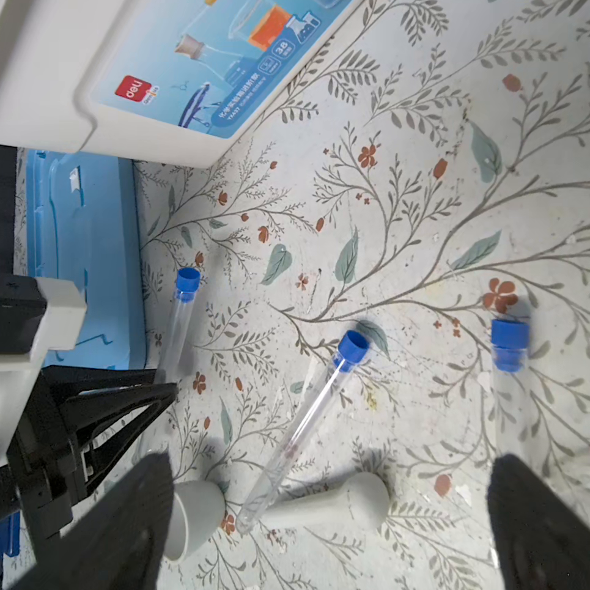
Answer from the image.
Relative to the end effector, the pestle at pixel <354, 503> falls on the right.
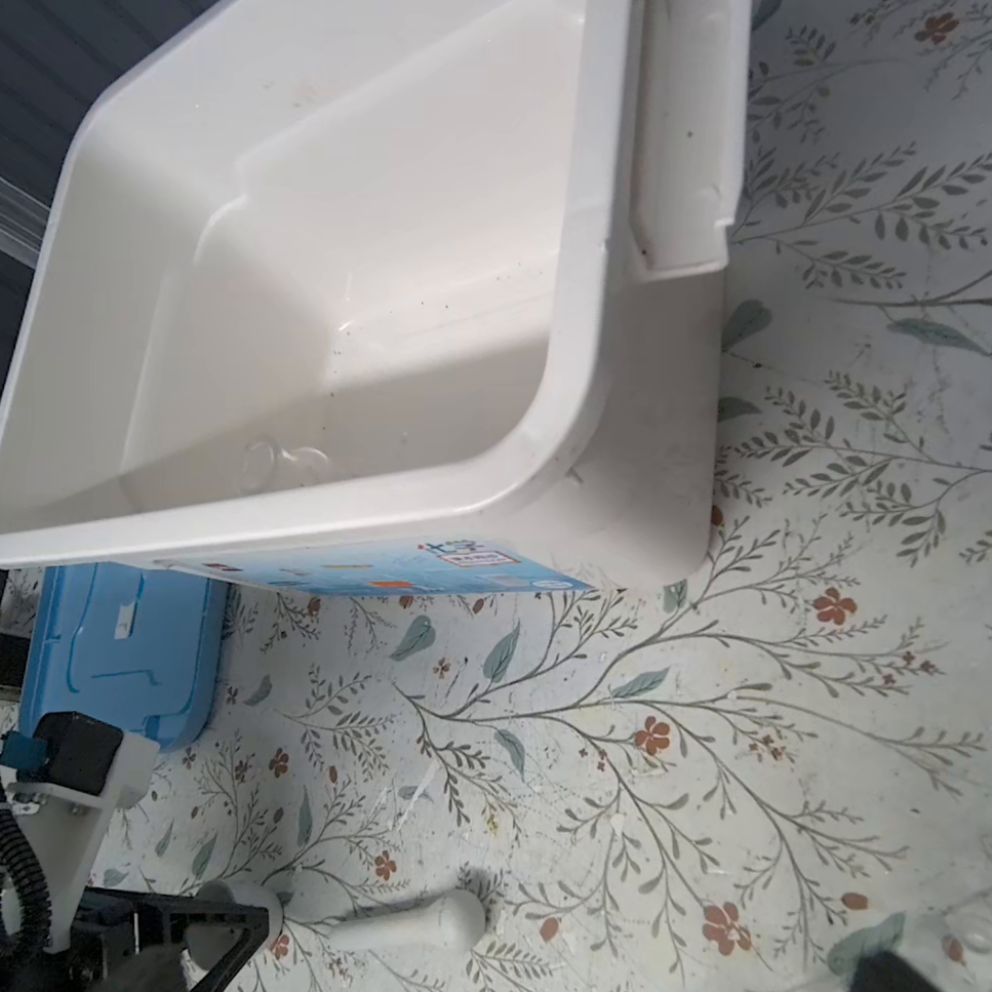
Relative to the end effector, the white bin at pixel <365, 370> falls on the left.
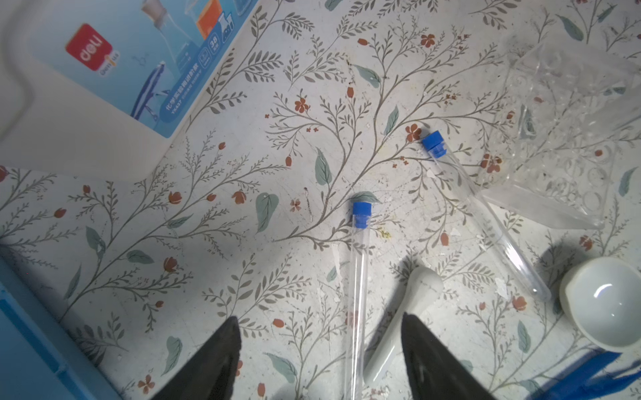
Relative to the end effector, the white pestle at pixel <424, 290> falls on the right.
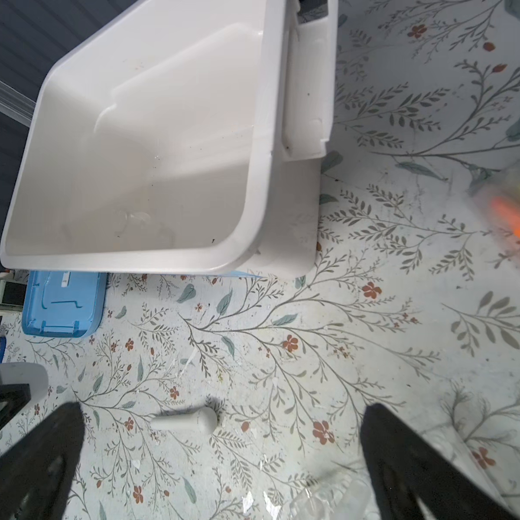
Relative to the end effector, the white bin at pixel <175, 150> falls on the left.
